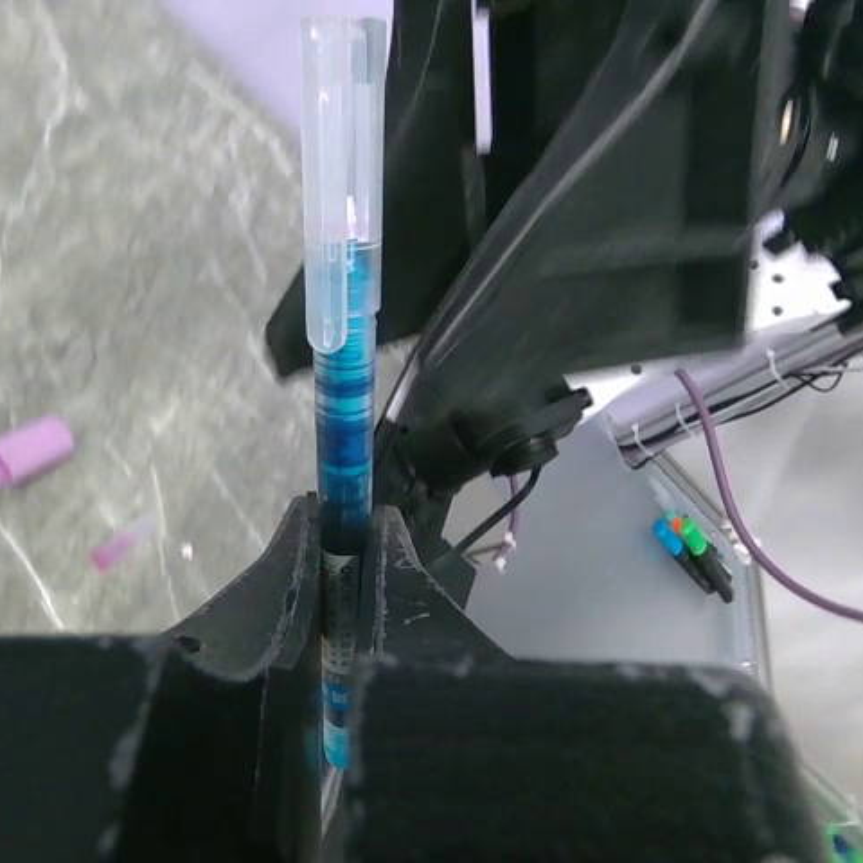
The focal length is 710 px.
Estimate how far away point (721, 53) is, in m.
0.137
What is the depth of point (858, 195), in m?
0.246
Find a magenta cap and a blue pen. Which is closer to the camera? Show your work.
Magenta cap: pixel (33, 448), depth ≈ 35.8 cm
Blue pen: pixel (344, 49), depth ≈ 8.8 cm
Depths: 8.8 < 35.8
Answer: blue pen
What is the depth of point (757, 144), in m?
0.139
